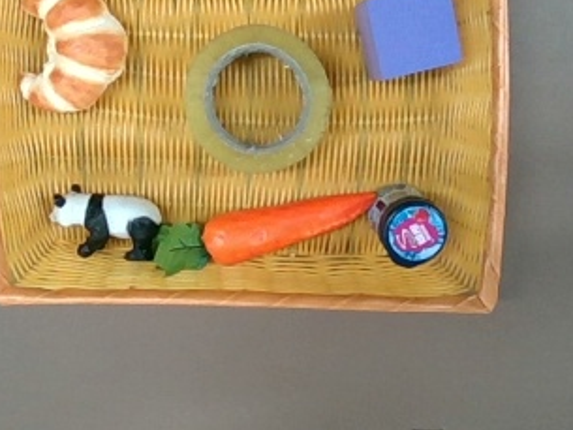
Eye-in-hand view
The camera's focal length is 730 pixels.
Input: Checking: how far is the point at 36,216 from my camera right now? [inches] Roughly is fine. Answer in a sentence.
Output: The camera sees the point at 36,216 at a depth of 23 in.
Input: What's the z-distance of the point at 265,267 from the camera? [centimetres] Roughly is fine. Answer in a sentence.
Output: From the lens, the point at 265,267 is about 59 cm away.
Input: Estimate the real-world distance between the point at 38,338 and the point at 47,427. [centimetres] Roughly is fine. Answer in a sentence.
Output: The estimated distance from the point at 47,427 to the point at 38,338 is 8 cm.
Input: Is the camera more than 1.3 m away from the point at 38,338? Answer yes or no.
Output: no
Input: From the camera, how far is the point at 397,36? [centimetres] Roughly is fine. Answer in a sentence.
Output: The camera is separated from the point at 397,36 by 53 cm.
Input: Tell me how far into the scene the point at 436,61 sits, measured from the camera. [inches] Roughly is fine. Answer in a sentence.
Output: Along the camera's viewing axis, the point at 436,61 is 21 in out.
